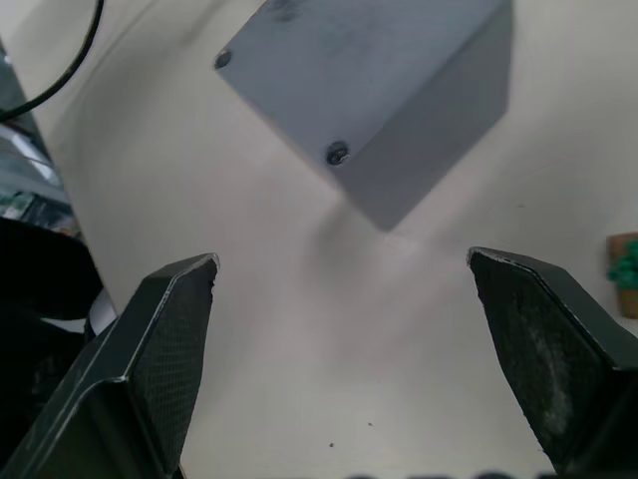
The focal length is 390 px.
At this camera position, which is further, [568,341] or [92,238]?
[92,238]

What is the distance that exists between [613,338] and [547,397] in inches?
0.64

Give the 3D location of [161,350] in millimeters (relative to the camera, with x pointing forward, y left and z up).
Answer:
(65, 26, -19)

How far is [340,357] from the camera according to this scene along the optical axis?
0.481 ft

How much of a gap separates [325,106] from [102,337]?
9.4 centimetres

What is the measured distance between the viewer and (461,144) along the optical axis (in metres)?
0.145

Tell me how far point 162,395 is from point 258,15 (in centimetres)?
15.3

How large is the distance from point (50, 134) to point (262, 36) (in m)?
0.215

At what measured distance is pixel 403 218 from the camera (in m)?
0.152

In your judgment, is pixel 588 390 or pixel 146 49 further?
pixel 146 49

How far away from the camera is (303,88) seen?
0.134 metres

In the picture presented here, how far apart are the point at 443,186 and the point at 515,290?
77 millimetres

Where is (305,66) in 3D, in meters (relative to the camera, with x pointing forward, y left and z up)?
(0.136, 0.005, 0.060)

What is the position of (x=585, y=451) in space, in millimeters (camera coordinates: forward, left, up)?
(61, -42, -34)

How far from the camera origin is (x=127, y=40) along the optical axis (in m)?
0.277

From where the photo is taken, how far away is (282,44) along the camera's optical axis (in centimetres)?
14.7

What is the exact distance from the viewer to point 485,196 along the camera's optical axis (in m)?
0.143

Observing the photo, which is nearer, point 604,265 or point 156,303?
point 156,303

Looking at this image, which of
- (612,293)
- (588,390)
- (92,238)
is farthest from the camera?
(92,238)

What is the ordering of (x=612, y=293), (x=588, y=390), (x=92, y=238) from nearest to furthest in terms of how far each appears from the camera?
(x=588, y=390)
(x=612, y=293)
(x=92, y=238)

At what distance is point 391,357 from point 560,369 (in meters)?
0.077

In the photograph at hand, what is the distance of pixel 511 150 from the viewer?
0.142m

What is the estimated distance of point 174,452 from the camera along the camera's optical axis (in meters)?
0.071
